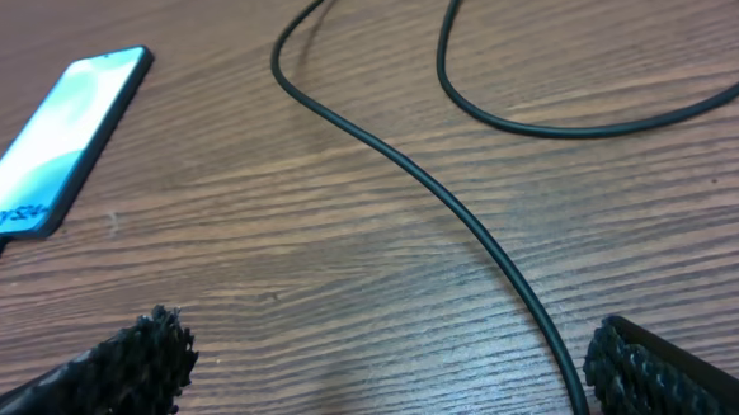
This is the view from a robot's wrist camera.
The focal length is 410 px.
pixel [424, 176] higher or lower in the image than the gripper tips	higher
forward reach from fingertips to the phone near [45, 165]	167 millimetres
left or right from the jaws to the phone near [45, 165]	left
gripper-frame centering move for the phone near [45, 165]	left: 226 millimetres / down: 25 millimetres
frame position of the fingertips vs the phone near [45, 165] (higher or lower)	lower
